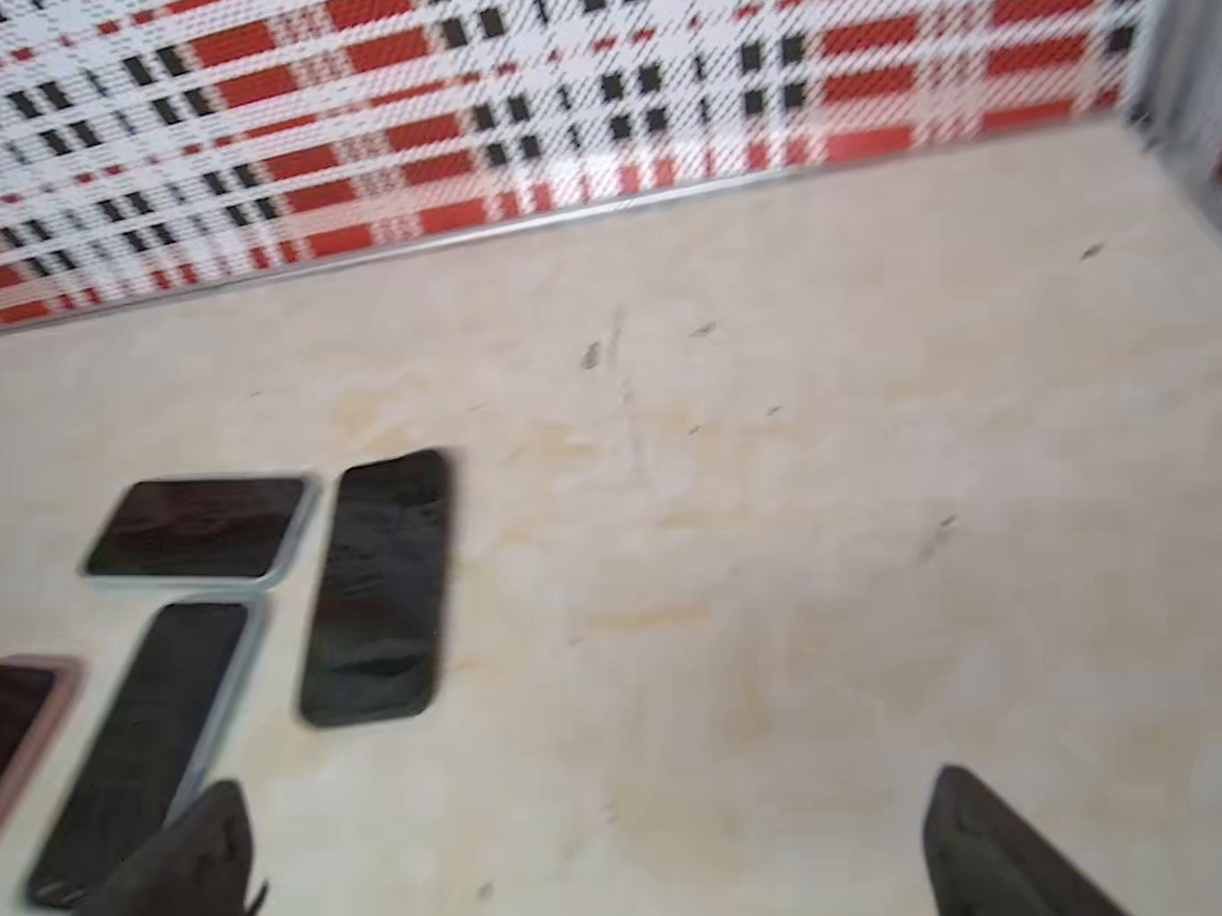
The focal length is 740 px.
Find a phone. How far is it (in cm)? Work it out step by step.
Position in the image: (370, 672)
Edges: (365, 720), (388, 460)
Span in the image = sqrt((388 - 365)^2 + (720 - 460)^2) = 261 px
Physical span ≈ 14.2 cm
Distance = focal length * physical span / span in the image = 740 * 14.2 / 261 = 40.3 cm
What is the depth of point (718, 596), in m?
0.363
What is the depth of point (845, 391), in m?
0.424
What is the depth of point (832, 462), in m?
0.395
